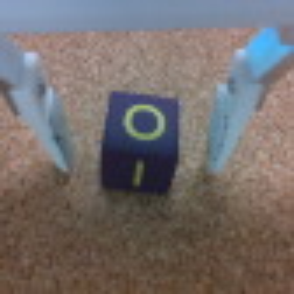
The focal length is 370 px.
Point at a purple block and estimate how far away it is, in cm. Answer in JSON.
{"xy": [141, 145], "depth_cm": 16.1}
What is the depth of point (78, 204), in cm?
17.8
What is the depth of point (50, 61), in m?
0.236
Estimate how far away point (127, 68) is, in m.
0.240
